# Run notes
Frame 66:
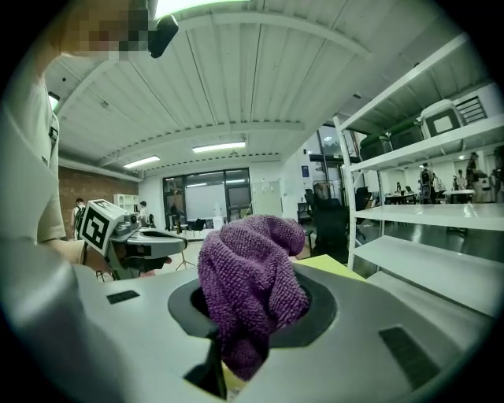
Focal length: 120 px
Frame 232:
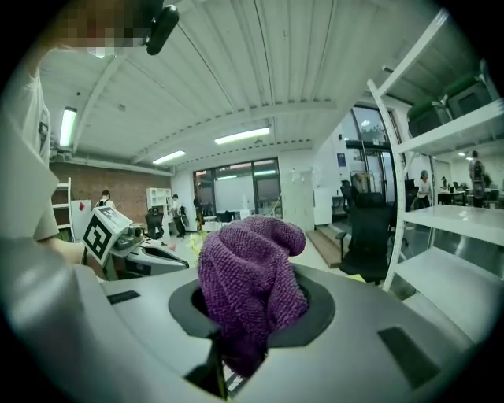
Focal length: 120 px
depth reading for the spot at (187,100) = 1.51 metres
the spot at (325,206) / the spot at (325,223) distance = 0.49 metres
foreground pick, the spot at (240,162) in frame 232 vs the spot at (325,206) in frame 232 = The spot at (325,206) in frame 232
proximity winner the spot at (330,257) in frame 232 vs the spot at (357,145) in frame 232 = The spot at (330,257) in frame 232
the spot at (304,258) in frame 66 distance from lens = 1.98 metres
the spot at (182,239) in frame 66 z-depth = 0.20 metres
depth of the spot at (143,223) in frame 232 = 2.99 metres
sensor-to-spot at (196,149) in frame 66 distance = 2.45 metres
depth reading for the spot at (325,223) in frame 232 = 3.15 metres
